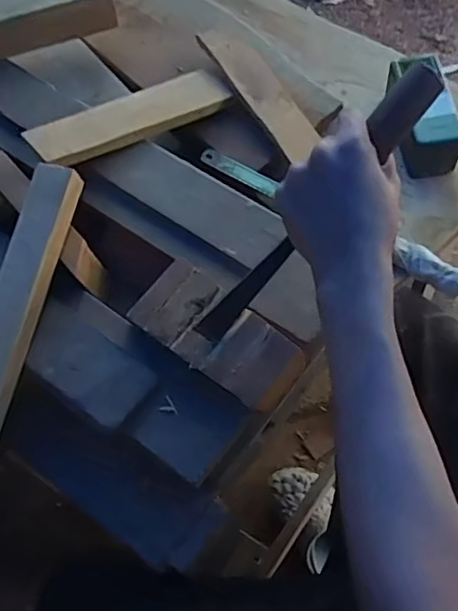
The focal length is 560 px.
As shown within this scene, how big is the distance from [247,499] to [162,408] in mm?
674

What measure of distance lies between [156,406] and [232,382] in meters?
0.072

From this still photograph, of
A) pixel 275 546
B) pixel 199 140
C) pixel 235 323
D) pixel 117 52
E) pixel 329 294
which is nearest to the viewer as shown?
pixel 329 294

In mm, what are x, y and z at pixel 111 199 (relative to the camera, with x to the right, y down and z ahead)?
(-119, -105, 603)

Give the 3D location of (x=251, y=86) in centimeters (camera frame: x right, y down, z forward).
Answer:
(2.7, -24.5, 67.4)

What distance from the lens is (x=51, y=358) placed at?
506mm

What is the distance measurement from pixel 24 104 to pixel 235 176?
245 millimetres

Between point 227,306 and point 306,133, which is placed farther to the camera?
point 306,133

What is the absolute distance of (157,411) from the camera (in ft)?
1.579

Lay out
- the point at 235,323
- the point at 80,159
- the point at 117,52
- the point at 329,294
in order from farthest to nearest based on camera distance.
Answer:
the point at 117,52 → the point at 80,159 → the point at 235,323 → the point at 329,294

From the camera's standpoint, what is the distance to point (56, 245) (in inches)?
20.98

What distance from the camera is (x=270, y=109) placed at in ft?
2.167

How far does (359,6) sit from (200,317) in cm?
170.1

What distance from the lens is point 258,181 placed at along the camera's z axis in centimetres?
63.6

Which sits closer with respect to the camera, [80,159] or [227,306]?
[227,306]

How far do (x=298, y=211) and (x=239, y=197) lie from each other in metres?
0.177

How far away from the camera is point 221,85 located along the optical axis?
68.4 centimetres

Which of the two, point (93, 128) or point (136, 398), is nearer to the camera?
point (136, 398)

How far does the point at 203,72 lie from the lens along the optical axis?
2.324ft

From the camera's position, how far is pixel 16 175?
1.968 ft

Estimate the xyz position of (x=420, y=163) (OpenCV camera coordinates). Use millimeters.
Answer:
(212, -155, 632)

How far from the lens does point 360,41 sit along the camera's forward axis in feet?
2.453

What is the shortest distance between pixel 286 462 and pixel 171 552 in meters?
0.668
